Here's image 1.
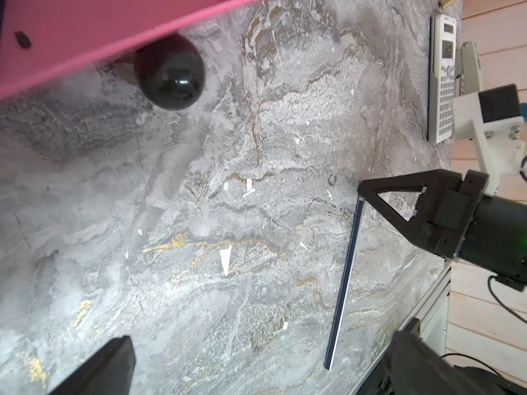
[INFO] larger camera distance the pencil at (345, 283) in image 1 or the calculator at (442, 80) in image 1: calculator
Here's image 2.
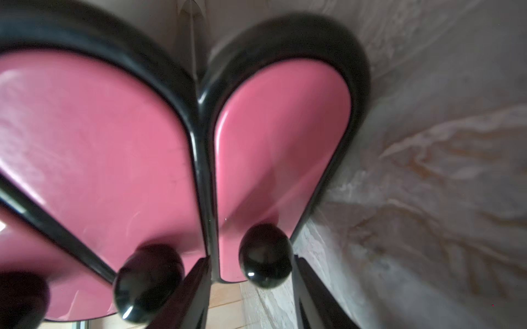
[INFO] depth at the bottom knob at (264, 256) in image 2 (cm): 8.9
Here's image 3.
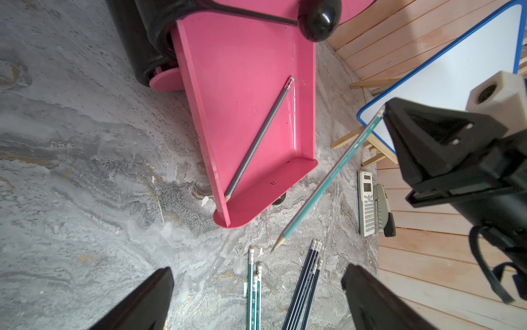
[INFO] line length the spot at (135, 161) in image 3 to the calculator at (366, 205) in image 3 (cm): 55.1
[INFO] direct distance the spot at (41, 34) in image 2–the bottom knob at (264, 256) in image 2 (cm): 9.9
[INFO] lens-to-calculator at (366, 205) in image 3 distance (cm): 51.6
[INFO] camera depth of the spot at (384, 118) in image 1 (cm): 31.8
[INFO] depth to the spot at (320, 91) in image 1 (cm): 23.2
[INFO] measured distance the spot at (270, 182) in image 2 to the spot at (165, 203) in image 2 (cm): 4.5
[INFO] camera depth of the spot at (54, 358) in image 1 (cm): 12.4
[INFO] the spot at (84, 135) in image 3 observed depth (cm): 16.0
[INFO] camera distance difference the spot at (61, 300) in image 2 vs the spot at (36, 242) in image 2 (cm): 3.4
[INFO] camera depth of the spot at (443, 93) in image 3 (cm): 32.4
